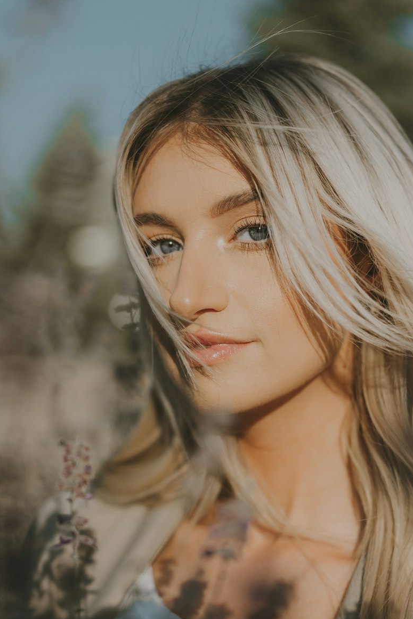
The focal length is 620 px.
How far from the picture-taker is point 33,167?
276 inches

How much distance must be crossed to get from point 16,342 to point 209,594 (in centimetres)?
241

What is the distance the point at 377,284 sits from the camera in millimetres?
1892

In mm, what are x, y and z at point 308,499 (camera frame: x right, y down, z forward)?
(342, 634, 2067)

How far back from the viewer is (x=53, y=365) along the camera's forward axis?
3.01m

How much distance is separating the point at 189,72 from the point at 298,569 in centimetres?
165

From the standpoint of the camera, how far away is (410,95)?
261 inches

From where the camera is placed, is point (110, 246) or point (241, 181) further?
point (110, 246)

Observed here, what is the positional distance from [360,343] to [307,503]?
56 centimetres

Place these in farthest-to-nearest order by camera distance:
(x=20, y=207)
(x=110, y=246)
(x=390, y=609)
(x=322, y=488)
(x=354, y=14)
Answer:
(x=354, y=14)
(x=20, y=207)
(x=110, y=246)
(x=322, y=488)
(x=390, y=609)

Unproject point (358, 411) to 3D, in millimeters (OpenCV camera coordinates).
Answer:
(511, 342, 2074)

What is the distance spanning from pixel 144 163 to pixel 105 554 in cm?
141

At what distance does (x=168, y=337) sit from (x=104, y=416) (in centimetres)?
160

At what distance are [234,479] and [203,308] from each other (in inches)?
33.0

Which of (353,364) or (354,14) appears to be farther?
(354,14)

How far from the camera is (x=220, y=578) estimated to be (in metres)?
2.03

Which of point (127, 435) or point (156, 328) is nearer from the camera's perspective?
point (156, 328)

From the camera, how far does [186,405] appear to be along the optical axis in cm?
248

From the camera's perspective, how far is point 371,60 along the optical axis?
21.1 feet

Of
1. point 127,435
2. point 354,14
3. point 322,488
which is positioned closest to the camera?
point 322,488

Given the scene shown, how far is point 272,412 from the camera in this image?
80.0 inches

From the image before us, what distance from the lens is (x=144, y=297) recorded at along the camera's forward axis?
219cm

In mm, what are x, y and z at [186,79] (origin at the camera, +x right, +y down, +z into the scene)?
(-66, -751, 2003)
